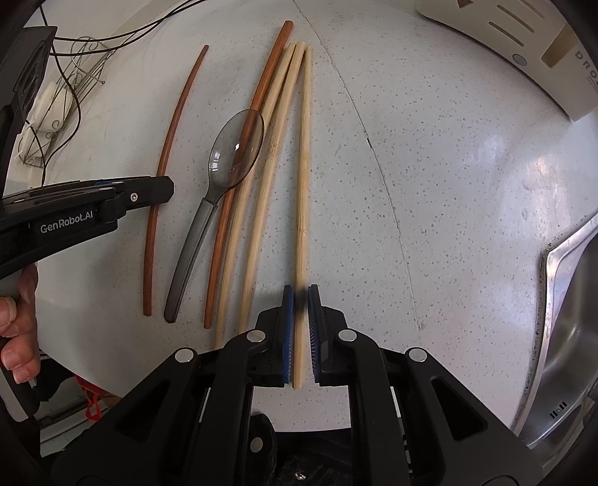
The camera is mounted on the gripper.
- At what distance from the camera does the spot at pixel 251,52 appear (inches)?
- 5.5 in.
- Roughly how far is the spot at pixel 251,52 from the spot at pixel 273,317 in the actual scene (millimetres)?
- 193 mm.
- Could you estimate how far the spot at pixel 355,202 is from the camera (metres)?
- 0.126 m.
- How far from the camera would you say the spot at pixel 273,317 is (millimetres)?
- 94 mm.
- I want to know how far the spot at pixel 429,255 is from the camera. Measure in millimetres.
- 117 mm.
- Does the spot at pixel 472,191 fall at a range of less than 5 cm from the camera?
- No.
